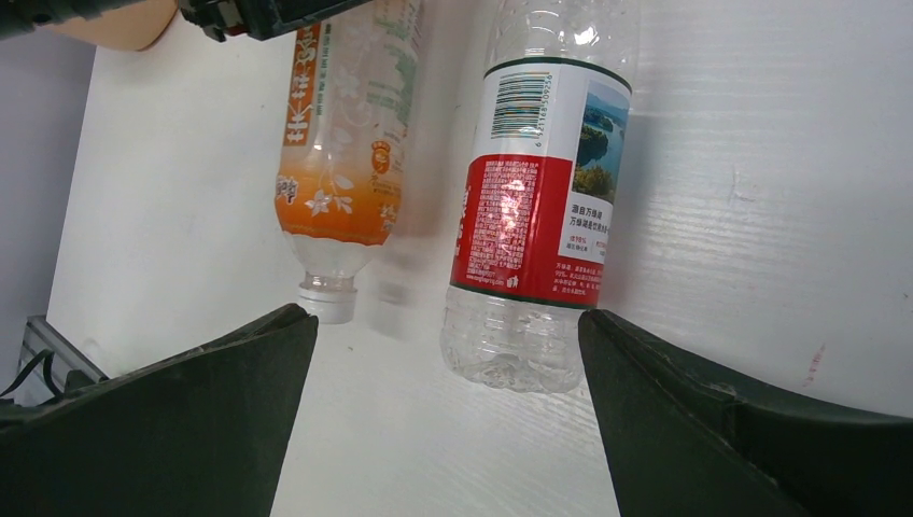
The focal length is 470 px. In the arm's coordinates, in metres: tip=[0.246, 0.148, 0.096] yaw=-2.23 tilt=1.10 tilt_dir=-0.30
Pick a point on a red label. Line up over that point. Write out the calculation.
Red label: pixel (511, 266)
Where the gripper would land: (489, 313)
Offset right in the picture ≈ 0.010 m
Offset up in the picture ≈ 0.017 m
Picture right, in the arm's axes = (cos(yaw), sin(yaw)) = (cos(-2.23), sin(-2.23)) = (-0.612, -0.790)
Picture up, in the arm's axes = (-sin(yaw), cos(yaw)) = (0.790, -0.612)
Move = offset right · picture right + offset up · picture up = 0.010 · (-0.612, -0.790) + 0.017 · (0.790, -0.612) = (0.007, -0.018) m
New position = tip + move = (0.246, 0.148) + (0.007, -0.018) = (0.253, 0.130) m
Distance to move = √(0.007² + (-0.018)²) = 0.019 m
Already lined up (within 0.02 m)? 0.019 < 0.02, so yes
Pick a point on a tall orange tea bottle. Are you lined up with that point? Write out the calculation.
Tall orange tea bottle: pixel (356, 51)
Where the gripper would land: (489, 313)
Offset right in the picture ≈ -0.067 m
Offset up in the picture ≈ 0.123 m
Picture right, in the arm's axes = (cos(yaw), sin(yaw)) = (cos(-2.23), sin(-2.23)) = (-0.612, -0.790)
Picture up, in the arm's axes = (-sin(yaw), cos(yaw)) = (0.790, -0.612)
Move = offset right · picture right + offset up · picture up = -0.067 · (-0.612, -0.790) + 0.123 · (0.790, -0.612) = (0.138, -0.022) m
New position = tip + move = (0.246, 0.148) + (0.138, -0.022) = (0.384, 0.126) m
Distance to move = √(0.138² + (-0.022)²) = 0.140 m
Lined up (within 0.02 m)? 0.140 ≥ 0.02, so no
